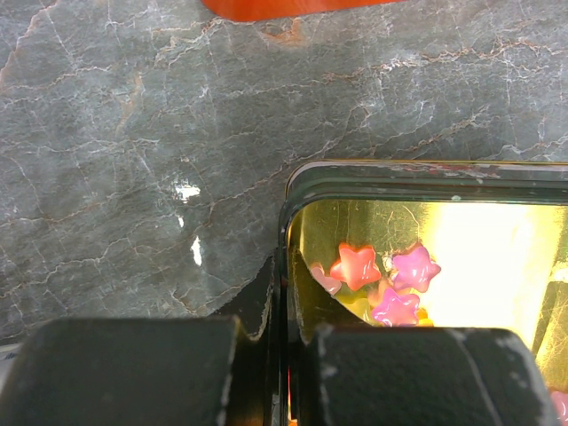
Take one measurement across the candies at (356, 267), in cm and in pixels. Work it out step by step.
Physical size ≈ 2.2 cm
Opposite edges: (332, 265), (378, 269)
Apparent size = √((378 - 332)² + (269 - 265)²) = 46 px
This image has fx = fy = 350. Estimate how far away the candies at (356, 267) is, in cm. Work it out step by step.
Distance = focal length · physical size / apparent size = 350 · 2.2 / 46 = 16.7 cm
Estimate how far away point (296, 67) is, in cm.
16.4
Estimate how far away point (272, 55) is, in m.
0.161
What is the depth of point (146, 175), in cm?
16.1
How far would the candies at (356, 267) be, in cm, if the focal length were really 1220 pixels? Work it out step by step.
Distance = focal length · physical size / apparent size = 1220 · 2.2 / 46 = 58.3 cm
